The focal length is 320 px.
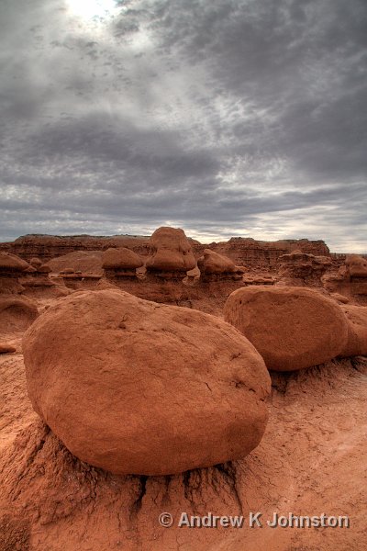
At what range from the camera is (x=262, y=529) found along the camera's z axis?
2258 mm

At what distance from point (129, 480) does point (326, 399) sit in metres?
2.84

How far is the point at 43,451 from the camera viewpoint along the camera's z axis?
8.77ft

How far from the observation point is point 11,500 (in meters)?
2.33

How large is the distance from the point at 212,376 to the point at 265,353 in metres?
1.83

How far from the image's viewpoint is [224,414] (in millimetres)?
2418

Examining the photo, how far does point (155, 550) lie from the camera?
2.06 meters

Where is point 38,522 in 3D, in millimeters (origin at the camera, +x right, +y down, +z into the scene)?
(-999, 1698, 2195)

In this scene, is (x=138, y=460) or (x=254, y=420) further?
(x=254, y=420)

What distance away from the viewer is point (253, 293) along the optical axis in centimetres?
459

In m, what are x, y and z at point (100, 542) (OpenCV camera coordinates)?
(-0.54, 1.74, 2.09)

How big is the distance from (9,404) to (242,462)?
322 cm

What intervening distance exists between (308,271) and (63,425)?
18536 mm

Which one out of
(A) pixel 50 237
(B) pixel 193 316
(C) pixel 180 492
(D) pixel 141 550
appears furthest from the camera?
(A) pixel 50 237

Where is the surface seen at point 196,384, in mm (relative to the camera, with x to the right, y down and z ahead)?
(104, 847, 2490)

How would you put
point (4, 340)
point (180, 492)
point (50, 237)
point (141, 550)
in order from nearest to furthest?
point (141, 550), point (180, 492), point (4, 340), point (50, 237)

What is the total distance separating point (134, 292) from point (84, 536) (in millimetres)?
10202

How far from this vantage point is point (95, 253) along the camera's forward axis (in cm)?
4025

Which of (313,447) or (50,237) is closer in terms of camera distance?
(313,447)

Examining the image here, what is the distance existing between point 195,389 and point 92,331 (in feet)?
3.09

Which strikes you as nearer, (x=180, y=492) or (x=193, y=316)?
(x=180, y=492)

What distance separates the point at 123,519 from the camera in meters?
2.24

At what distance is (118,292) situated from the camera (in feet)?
10.4
